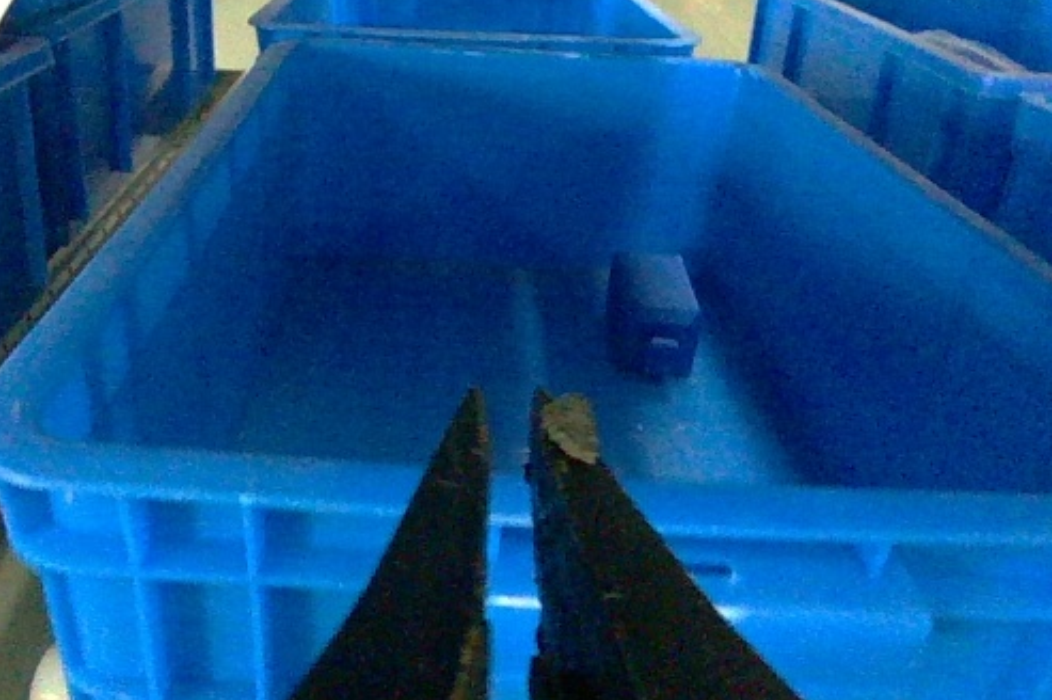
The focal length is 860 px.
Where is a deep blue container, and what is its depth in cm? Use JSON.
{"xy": [491, 5], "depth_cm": 96.9}
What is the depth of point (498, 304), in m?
0.564
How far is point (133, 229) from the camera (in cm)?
28.5
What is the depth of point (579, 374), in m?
0.501
